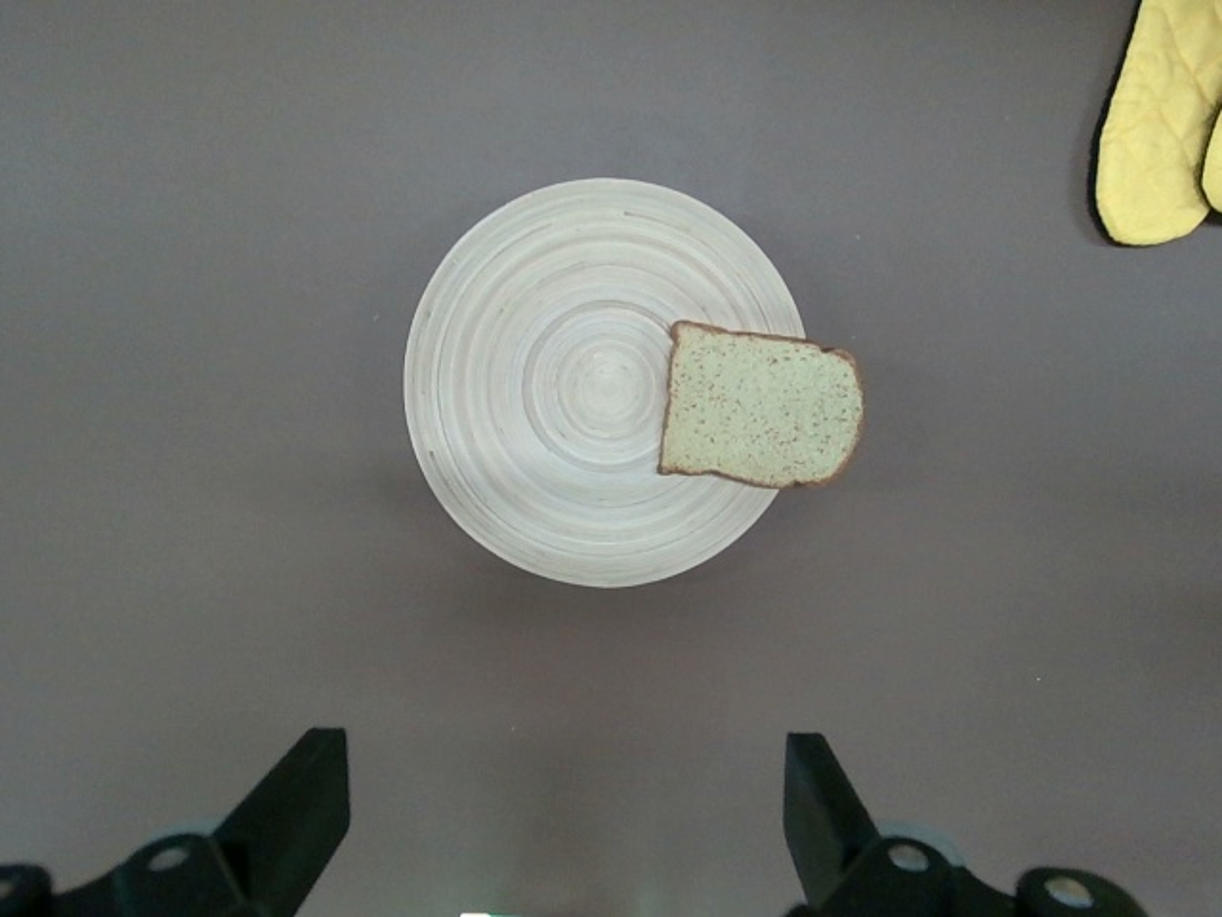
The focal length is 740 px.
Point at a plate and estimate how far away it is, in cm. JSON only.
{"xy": [537, 362], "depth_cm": 56.5}
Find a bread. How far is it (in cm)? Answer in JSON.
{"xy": [766, 409], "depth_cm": 53.5}
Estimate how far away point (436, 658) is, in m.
0.621
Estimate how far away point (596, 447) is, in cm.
58.0
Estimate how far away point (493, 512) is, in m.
0.568
